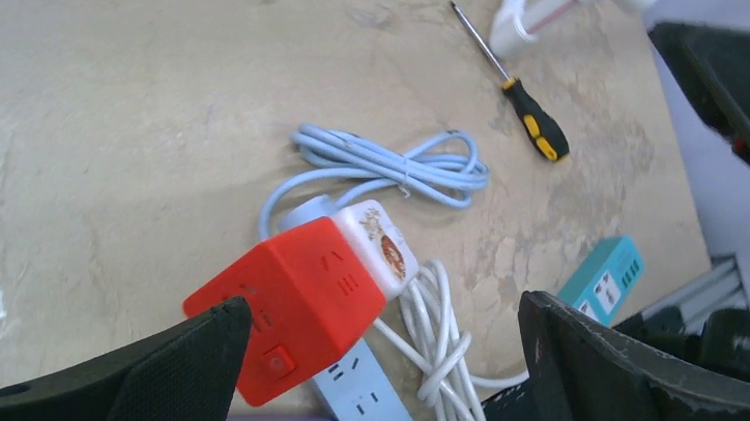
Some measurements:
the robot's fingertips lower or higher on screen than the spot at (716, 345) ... higher
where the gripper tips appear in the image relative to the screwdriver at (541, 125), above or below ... below
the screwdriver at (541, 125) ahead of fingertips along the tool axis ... 30.3 centimetres
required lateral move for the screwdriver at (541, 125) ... right
